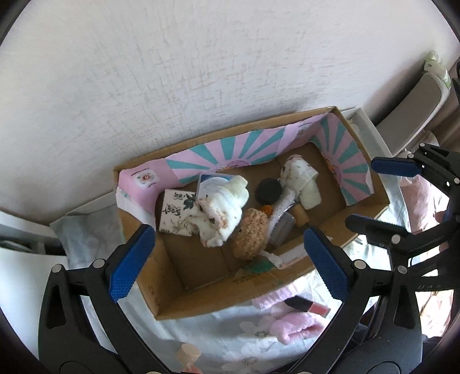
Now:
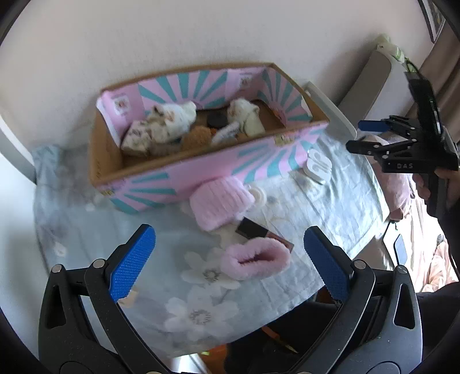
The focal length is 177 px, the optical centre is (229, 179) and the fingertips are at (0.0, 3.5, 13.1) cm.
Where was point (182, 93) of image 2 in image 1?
[225, 155]
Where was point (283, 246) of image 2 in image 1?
[322, 320]
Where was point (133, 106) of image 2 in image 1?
[162, 177]
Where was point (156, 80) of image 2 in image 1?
[190, 150]
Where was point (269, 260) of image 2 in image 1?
[310, 330]
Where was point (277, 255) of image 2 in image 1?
[317, 327]
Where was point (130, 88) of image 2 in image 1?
[156, 162]
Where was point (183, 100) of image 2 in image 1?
[227, 162]
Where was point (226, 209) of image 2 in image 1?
[281, 298]
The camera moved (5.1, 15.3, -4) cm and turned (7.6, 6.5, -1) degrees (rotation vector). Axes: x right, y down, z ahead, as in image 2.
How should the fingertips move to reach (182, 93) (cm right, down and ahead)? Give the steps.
In image 1: (225, 155)
Lens distortion: too large to triangulate
Depth by eye ~ 28.3 cm
Right of the camera ~ -8.4 cm
Down from the camera ~ -15.5 cm
From the fingertips = (right, down, depth) - fingertips = (-8.4, -15.5, 28.3) - (0.0, 3.5, 13.1) = (-8.4, -19.0, 15.2) cm
Between the fingers? no
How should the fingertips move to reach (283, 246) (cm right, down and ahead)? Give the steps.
In image 1: (322, 320)
Lens distortion: too large to triangulate
Depth by eye ~ 19.4 cm
Right of the camera ~ 6.4 cm
Down from the camera ~ 8.0 cm
From the fingertips = (right, down, depth) - fingertips = (6.4, 8.0, 19.4) - (0.0, 3.5, 13.1) = (6.4, 4.5, 6.3) cm
Between the fingers? no
